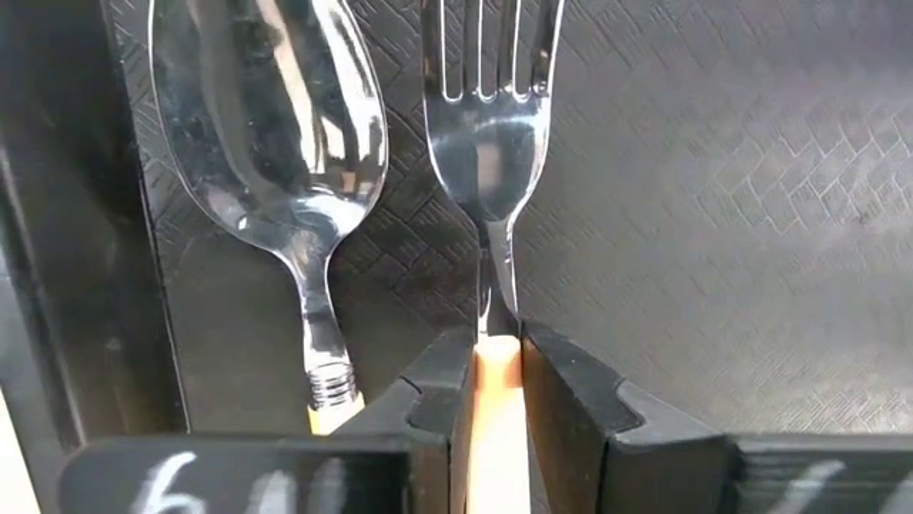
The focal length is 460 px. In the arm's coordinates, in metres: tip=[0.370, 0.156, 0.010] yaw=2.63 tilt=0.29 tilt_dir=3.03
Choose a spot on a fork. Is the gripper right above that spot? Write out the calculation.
Fork: at (487, 129)
Going straight down, the gripper lands at: (502, 341)
Offset right in the picture ≈ -0.006 m
Offset up in the picture ≈ 0.048 m
Picture right, in the arm's axes = (cos(yaw), sin(yaw)) = (cos(2.63), sin(2.63)) = (-0.872, 0.490)
Picture up, in the arm's axes = (-sin(yaw), cos(yaw)) = (-0.490, -0.872)
Move = offset right * picture right + offset up * picture up = -0.006 * (-0.872, 0.490) + 0.048 * (-0.490, -0.872) = (-0.018, -0.045) m
Target = tip + move = (0.370, 0.156) + (-0.018, -0.045) = (0.352, 0.111) m
Distance to move = sqrt((-0.018)^2 + (-0.045)^2) = 0.048 m
Lined up (within 0.02 m)? 0.048 >= 0.02, so no
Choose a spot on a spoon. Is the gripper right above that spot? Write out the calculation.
Spoon: at (264, 80)
Going straight down, the gripper lands at: (502, 341)
Offset right in the picture ≈ -0.048 m
Offset up in the picture ≈ 0.058 m
Picture right, in the arm's axes = (cos(yaw), sin(yaw)) = (cos(2.63), sin(2.63)) = (-0.872, 0.490)
Picture up, in the arm's axes = (-sin(yaw), cos(yaw)) = (-0.490, -0.872)
Move = offset right * picture right + offset up * picture up = -0.048 * (-0.872, 0.490) + 0.058 * (-0.490, -0.872) = (0.013, -0.074) m
Target = tip + move = (0.370, 0.156) + (0.013, -0.074) = (0.383, 0.082) m
Distance to move = sqrt(0.013^2 + (-0.074)^2) = 0.075 m
Lined up (within 0.02 m)? 0.075 >= 0.02, so no
